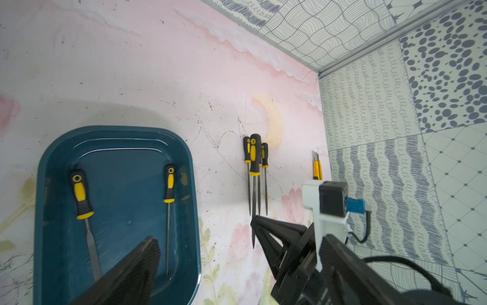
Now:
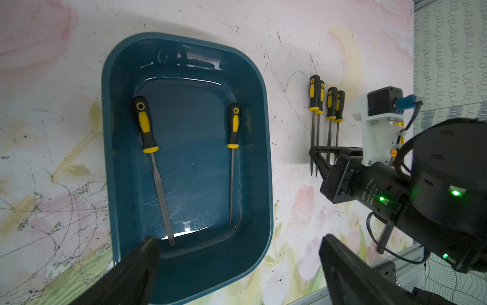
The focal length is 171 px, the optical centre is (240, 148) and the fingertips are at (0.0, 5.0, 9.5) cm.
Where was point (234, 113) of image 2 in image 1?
[169, 173]
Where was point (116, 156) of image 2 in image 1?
[47, 227]
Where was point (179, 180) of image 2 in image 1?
[114, 239]
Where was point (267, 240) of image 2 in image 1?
[194, 288]
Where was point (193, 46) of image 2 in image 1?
[131, 131]
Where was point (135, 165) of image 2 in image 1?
[67, 232]
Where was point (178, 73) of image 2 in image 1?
[116, 145]
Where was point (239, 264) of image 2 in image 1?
out of view
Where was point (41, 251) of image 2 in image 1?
out of view
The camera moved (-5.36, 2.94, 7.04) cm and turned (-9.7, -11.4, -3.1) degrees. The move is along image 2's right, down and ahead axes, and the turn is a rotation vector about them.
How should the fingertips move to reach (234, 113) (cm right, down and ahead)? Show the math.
In image 1: (169, 173)
Lens distortion: small
Corrected for the turn = (169, 173) rotated by (9.7, 11.4, 3.1) degrees = (206, 140)
Parallax in x = 206 − 234 = -28 px
Pixels from centre = 206 − 240 = -34 px
Depth = (focal length × move right − pixels from centre × move ahead) ÷ parallax = (171 × (-5.36) − (-34) × 7.04) ÷ (-28) = (-916.56 − (-239.36)) ÷ (-28) = -677.2 ÷ (-28) = 24.2 cm
Right of the camera ≈ -0.8 cm
Down from the camera ≈ -4.6 cm
Offset = (right, down, depth) − fingertips = (-0.8, -4.6, 24.2) − (0.0, 5.0, 9.5) = (-0.8, -9.6, 14.7) cm
Between the fingers? no
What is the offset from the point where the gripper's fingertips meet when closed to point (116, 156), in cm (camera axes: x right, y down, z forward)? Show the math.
In image 1: (47, 227)
Lens distortion: small, but non-square pixels can throw off triangulation
Depth ≈ 15.1 cm
Right of the camera = (x − centre x) × depth ÷ focal length = (116 − 240) × 15.1 ÷ 171 = -10.9 cm
Down from the camera = (y − centre y) × depth ÷ focal length = (156 − 148) × 15.1 ÷ 171 = 0.7 cm
Offset = (right, down, depth) − fingertips = (-10.9, 0.7, 15.1) − (0.0, 5.0, 9.5) = (-10.9, -4.3, 5.6) cm
Between the fingers? no
